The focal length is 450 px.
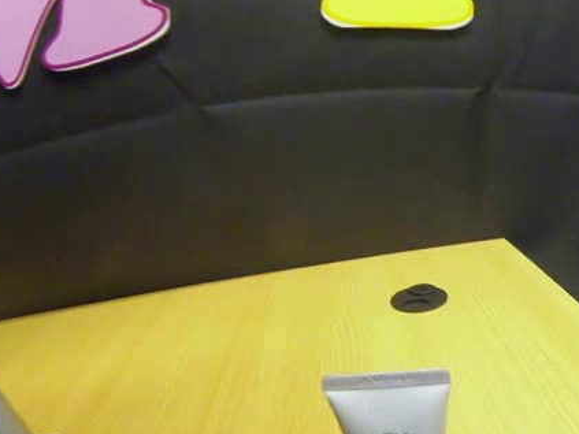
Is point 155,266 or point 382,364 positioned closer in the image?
point 382,364

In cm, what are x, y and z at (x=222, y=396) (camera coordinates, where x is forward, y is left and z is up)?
(30.3, 5.7, -14.6)

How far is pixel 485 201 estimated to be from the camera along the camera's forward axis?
1.613ft

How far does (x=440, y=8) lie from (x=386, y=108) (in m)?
0.147

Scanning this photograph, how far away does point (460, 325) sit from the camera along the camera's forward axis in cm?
33.2

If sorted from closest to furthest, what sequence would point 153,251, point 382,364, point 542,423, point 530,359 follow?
point 542,423 < point 530,359 < point 382,364 < point 153,251

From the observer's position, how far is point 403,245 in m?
0.518

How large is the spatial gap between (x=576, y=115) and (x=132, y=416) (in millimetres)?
594

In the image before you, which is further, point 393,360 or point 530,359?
point 393,360

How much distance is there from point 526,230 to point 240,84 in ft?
1.309

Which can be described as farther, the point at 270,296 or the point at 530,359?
the point at 270,296

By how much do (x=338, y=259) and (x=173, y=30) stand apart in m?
0.362

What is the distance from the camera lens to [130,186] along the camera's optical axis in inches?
19.19

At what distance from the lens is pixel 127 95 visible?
0.447 metres

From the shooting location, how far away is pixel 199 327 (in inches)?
16.88

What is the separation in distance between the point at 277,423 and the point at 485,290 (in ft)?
0.810

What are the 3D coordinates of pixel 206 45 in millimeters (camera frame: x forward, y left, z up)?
(431, 99, 206)

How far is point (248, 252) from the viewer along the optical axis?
1.717 ft

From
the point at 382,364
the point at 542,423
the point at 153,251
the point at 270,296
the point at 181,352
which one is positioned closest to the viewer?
the point at 542,423

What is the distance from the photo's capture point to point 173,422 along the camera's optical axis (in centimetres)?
28.3

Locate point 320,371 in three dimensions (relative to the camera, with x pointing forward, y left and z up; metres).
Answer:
(0.310, -0.020, -0.130)

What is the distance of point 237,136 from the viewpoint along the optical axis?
0.467m

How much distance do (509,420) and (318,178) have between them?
0.348 m
